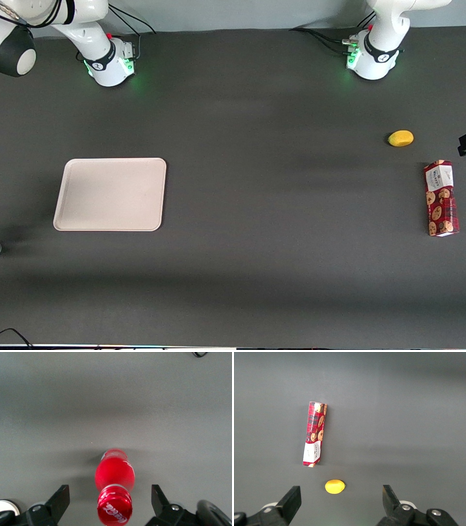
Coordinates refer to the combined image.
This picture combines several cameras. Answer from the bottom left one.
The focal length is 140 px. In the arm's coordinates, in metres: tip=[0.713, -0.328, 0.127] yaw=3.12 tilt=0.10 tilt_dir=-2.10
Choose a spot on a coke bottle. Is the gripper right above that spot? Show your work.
Coke bottle: pixel (114, 480)
Spot straight below the gripper: (109, 487)
Gap right in the picture ≈ 0.007 m
Gap up in the picture ≈ 0.010 m
Picture right, in the arm's axes = (cos(yaw), sin(yaw)) = (cos(3.12), sin(3.12)) = (-1.000, 0.022)
Picture up, in the arm's axes = (-sin(yaw), cos(yaw)) = (-0.022, -1.000)
Move = gap right × picture right + gap up × picture up = 0.007 × (-1.000, 0.022) + 0.010 × (-0.022, -1.000) = (-0.007, -0.010) m
Goal = tip + move = (0.713, -0.328) + (-0.007, -0.010) = (0.706, -0.338) m
Length of the move = √((-0.007)² + (-0.010)²) = 0.012 m
Lined up (within 0.02 m)? 0.012 < 0.02, so yes
